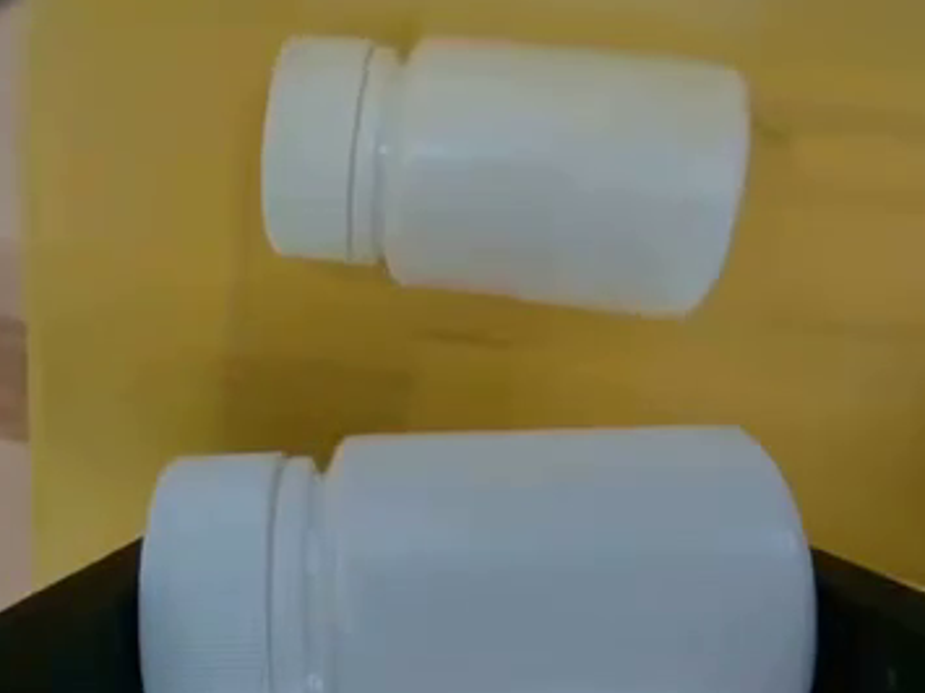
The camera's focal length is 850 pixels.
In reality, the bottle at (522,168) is 0.037 m wide.
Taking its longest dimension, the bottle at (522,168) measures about 0.070 m.
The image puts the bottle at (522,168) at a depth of 0.122 m.
